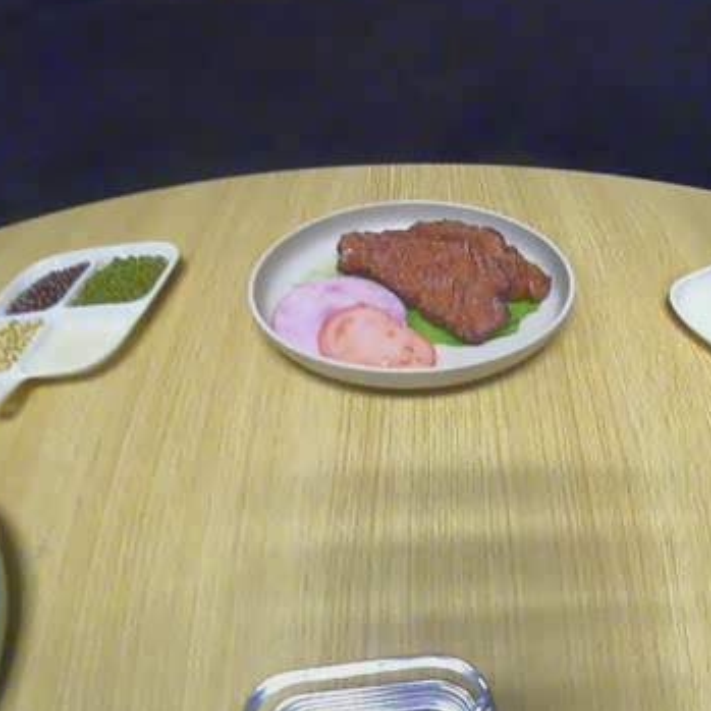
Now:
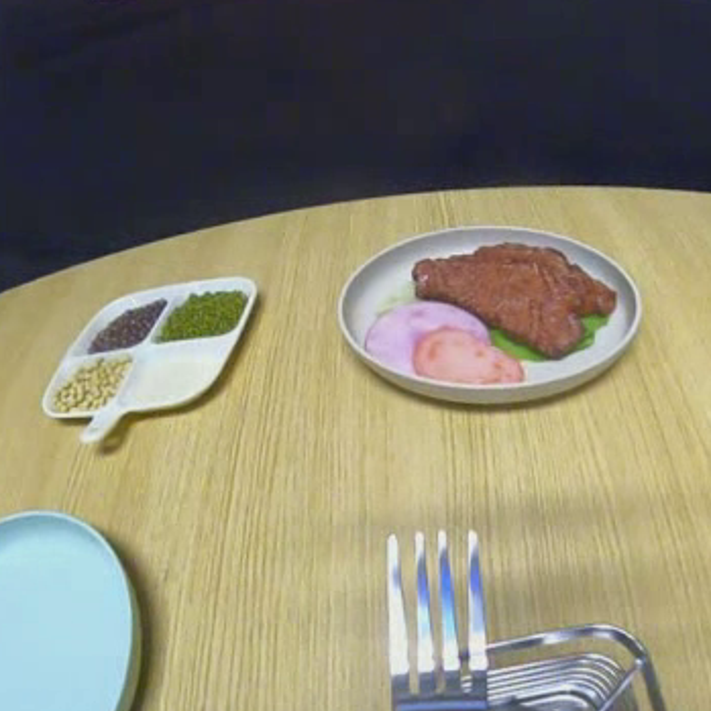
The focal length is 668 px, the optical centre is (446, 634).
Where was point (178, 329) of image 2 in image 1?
[93, 293]
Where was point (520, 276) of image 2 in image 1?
[449, 254]
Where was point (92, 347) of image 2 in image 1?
[9, 308]
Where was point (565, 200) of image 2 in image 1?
[521, 181]
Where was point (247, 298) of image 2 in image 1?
[167, 264]
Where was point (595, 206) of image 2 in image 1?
[551, 189]
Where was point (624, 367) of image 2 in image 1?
[547, 359]
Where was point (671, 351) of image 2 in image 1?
[603, 345]
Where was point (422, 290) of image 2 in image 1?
[344, 264]
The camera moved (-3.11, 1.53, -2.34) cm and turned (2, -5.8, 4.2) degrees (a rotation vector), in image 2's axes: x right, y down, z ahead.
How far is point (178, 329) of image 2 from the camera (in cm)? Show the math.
Same point in image 1: (93, 293)
Lens distortion: too large to triangulate
Depth ≈ 44.2 cm
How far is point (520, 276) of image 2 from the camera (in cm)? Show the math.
Same point in image 1: (449, 254)
Lens distortion: too large to triangulate
Depth ≈ 39.1 cm
